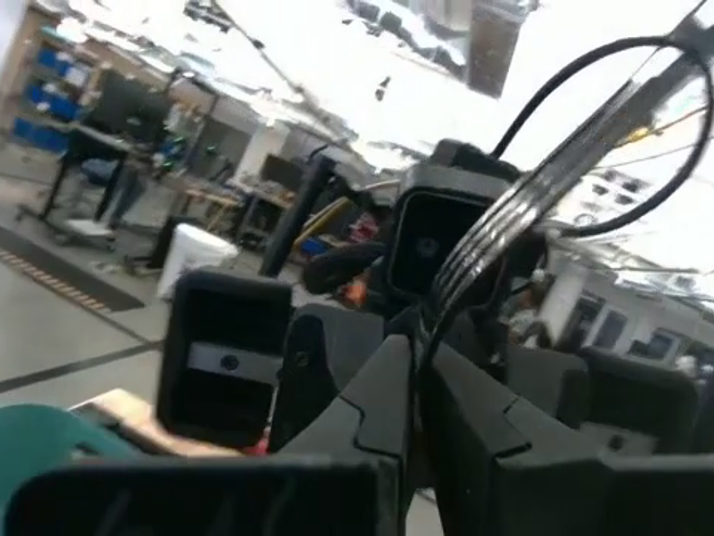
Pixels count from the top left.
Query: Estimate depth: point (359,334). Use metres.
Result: It's 0.157 metres away.
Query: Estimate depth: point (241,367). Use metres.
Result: It's 0.173 metres away.
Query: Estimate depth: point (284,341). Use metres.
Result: It's 0.174 metres away.
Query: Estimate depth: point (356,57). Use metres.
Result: It's 4.757 metres away.
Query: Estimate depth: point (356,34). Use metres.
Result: It's 4.521 metres away.
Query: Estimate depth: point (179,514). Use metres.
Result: It's 0.036 metres away.
